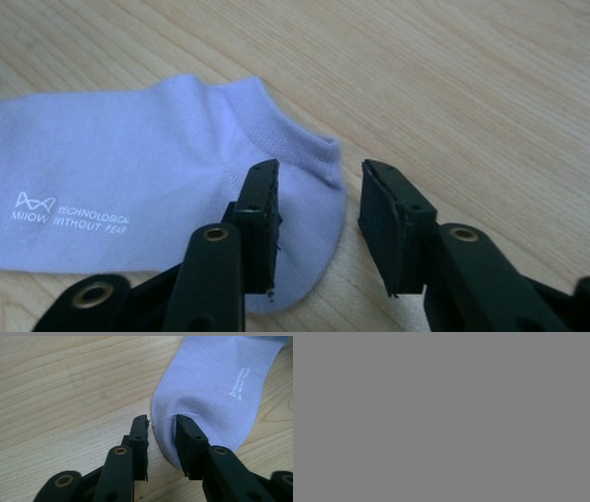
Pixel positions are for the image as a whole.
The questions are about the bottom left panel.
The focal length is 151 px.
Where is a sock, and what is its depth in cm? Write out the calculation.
Position in the image: (215, 381)
Edge pixels: (164, 374), (257, 412)
Apparent span = √((257 - 164)² + (412 - 374)²) = 100 px
Actual span ≈ 8.1 cm
Depth = focal length · actual span / apparent span = 151 · 8.1 / 100 = 12.2 cm
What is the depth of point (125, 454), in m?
0.067
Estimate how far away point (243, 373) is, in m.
0.135
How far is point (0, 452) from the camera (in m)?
0.104
